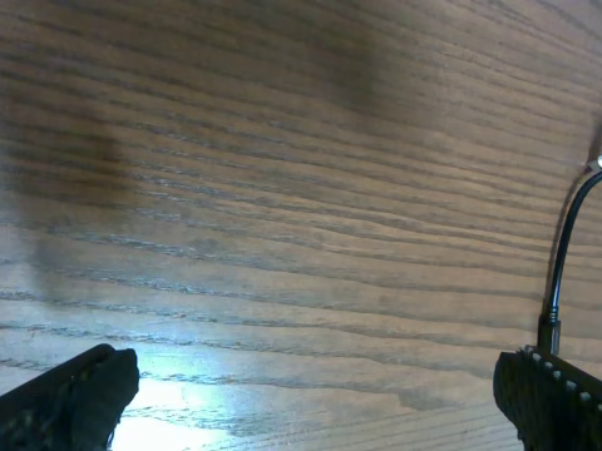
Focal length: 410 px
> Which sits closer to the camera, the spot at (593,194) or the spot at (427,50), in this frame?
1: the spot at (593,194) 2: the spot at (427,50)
2
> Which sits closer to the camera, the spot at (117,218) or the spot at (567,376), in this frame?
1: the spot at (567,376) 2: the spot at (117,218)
1
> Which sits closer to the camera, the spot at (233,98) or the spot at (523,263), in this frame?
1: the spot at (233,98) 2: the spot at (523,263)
1
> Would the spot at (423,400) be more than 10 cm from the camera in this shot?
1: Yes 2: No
1
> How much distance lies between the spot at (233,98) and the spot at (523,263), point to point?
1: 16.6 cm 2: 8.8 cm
1
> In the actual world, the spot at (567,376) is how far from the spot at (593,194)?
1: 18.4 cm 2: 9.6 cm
1
